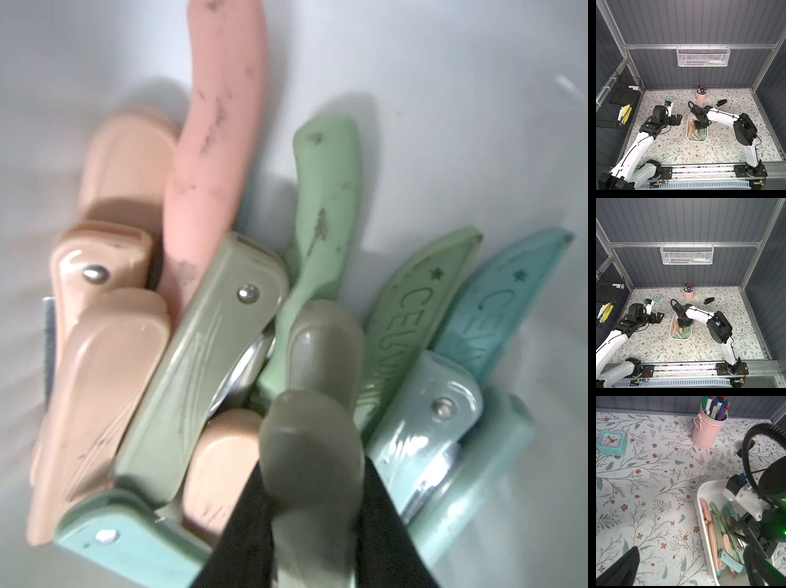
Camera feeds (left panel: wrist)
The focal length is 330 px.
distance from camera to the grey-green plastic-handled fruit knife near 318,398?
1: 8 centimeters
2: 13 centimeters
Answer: 1
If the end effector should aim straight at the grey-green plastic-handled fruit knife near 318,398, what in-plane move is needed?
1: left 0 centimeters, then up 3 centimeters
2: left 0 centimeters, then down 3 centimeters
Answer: 1
